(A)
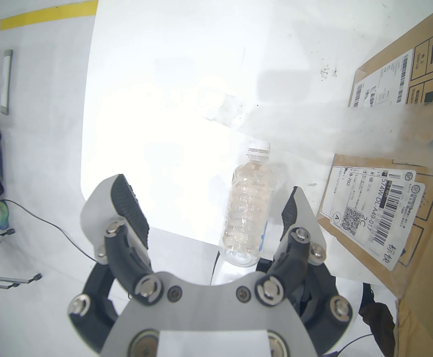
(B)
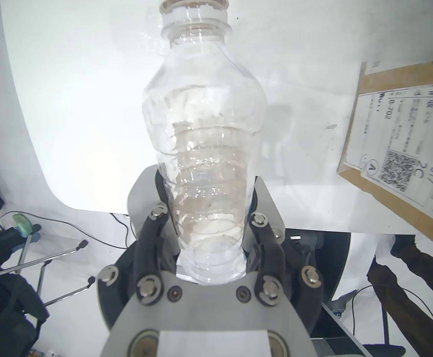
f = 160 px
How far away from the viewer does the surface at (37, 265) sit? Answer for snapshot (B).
about 149.7 centimetres

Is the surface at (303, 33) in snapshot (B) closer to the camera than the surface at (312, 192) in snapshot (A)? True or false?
true

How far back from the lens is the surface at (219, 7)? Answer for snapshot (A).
about 23.1 centimetres

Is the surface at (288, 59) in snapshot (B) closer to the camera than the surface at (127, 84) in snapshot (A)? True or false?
true

